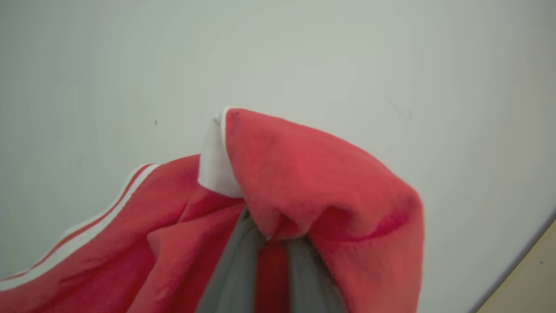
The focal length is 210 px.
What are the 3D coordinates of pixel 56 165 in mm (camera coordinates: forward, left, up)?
(318, 343, 12)

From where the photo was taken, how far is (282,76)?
0.33 metres

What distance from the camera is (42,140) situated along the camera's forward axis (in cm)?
30.3

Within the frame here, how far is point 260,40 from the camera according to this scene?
31.5 centimetres

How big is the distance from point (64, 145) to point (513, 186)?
2.618 ft

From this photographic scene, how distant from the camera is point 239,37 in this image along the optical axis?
1.016 ft

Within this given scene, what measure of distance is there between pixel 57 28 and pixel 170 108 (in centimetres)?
17.3

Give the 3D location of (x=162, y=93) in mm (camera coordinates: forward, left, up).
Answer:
(315, 171, 119)

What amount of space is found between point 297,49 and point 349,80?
9.2 cm

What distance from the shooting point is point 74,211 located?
0.34m

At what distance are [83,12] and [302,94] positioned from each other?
0.32 m

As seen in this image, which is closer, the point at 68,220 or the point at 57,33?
the point at 57,33

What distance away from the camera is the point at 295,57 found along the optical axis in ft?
1.06

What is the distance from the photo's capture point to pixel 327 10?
0.31 metres

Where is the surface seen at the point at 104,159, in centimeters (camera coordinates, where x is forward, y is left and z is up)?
(32.8, 27.0, 2.1)

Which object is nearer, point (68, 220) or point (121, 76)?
point (121, 76)

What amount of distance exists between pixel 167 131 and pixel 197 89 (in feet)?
0.26

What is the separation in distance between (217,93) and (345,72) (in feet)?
0.65

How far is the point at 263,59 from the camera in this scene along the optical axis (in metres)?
0.32

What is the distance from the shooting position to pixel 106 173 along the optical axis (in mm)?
336
